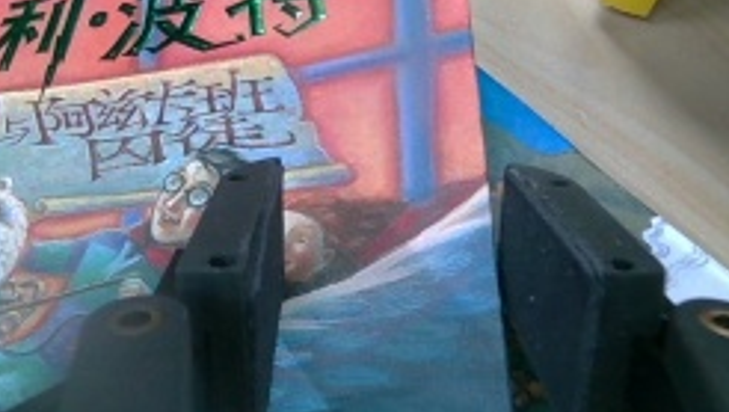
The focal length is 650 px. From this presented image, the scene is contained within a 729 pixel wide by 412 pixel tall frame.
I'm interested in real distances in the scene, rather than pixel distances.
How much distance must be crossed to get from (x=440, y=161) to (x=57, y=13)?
0.334 feet

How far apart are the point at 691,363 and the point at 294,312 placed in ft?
0.160

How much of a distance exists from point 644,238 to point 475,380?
0.152ft

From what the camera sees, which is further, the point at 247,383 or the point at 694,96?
the point at 694,96

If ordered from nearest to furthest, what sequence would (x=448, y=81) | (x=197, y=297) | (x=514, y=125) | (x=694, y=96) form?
(x=197, y=297)
(x=448, y=81)
(x=514, y=125)
(x=694, y=96)

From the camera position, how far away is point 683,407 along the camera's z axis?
63 mm

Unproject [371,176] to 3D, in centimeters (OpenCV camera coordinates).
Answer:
(0.1, -0.5, 9.9)

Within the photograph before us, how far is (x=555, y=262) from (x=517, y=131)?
49 millimetres

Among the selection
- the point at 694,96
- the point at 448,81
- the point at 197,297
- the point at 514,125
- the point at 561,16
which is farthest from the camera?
the point at 561,16

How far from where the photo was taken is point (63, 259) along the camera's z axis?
0.101m

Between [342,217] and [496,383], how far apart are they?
0.031m

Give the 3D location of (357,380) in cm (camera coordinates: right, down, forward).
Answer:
(-0.1, 2.3, 8.5)

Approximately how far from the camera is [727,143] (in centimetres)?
16.2

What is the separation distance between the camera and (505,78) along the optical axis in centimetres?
18.2

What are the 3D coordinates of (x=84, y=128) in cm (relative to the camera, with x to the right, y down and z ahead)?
(-5.3, -1.5, 11.9)

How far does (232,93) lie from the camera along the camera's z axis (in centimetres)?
11.5

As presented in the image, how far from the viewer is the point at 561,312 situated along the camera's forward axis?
79 mm

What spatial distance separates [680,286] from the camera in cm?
11.2

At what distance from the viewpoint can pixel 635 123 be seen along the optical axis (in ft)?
0.553

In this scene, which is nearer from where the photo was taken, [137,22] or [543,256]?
[543,256]

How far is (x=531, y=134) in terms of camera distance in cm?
12.1

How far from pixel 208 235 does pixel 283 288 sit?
0.74 inches

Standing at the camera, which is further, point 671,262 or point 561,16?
point 561,16
